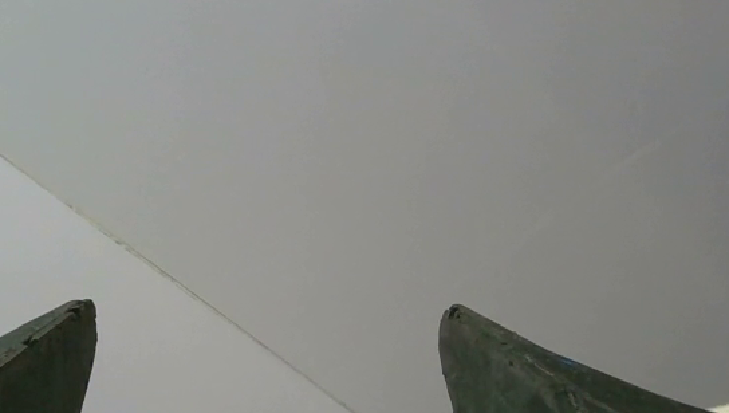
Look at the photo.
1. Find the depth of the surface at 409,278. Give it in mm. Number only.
290
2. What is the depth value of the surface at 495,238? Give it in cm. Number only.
27
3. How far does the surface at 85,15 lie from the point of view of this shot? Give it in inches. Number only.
9
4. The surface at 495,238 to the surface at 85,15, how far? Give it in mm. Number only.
205
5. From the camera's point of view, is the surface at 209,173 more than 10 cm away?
Yes.
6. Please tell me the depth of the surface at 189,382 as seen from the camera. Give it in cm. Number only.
28
